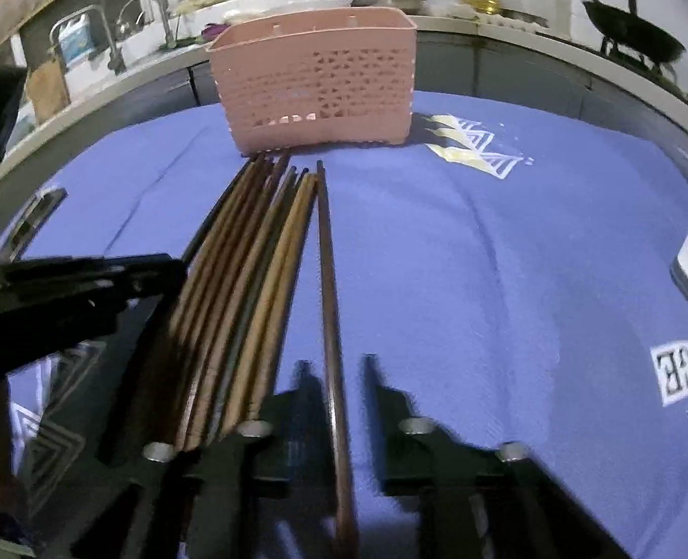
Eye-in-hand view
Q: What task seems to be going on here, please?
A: The gripper seems to be picking up chopsticks one at a time from the table.
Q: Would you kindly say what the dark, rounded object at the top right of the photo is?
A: A wok or pan
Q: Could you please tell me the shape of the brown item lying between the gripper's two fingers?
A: Long, thin and straight
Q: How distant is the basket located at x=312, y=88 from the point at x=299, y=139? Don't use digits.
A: five centimetres
